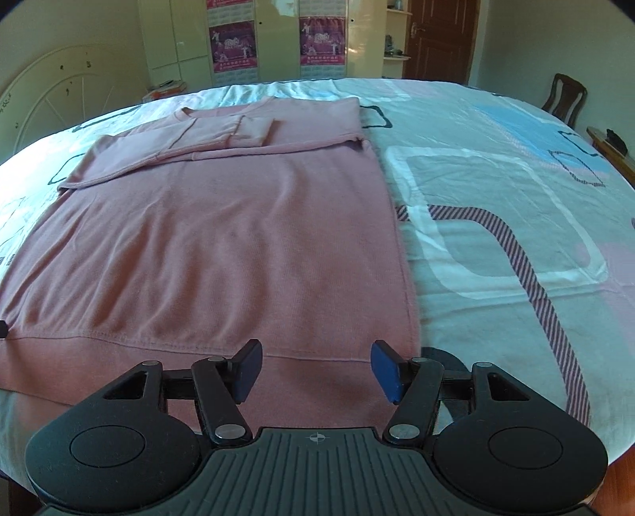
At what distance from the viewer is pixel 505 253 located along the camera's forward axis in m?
0.243

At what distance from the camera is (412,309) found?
0.202 m

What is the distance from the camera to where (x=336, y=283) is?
0.722 feet

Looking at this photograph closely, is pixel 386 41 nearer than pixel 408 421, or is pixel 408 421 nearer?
pixel 408 421

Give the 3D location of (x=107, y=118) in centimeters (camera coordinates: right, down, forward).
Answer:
(-59.6, -44.4, 59.8)

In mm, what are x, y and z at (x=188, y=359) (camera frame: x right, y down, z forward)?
(-85, 56, 179)

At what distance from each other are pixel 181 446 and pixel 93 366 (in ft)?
0.609

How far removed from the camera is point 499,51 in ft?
6.627

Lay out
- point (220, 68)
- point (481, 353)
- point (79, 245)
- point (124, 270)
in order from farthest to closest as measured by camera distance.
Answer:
point (220, 68) > point (79, 245) > point (124, 270) > point (481, 353)

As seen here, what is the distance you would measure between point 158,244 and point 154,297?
6.5 centimetres

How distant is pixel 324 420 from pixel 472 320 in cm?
13.1

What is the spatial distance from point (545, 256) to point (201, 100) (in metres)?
0.718

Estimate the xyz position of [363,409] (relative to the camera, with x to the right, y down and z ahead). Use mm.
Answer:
(27, 78, 159)

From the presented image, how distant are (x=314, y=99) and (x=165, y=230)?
1.303 ft

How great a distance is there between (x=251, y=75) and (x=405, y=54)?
63.22 inches

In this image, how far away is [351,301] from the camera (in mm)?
209

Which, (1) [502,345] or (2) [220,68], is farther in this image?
(2) [220,68]

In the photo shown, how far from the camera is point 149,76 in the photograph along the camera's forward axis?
1917 mm

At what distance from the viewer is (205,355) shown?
181mm

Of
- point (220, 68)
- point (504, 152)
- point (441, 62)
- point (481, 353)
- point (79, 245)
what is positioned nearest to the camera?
point (481, 353)

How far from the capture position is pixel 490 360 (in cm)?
17.8

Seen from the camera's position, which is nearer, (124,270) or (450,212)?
(124,270)

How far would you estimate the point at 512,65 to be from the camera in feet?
6.270
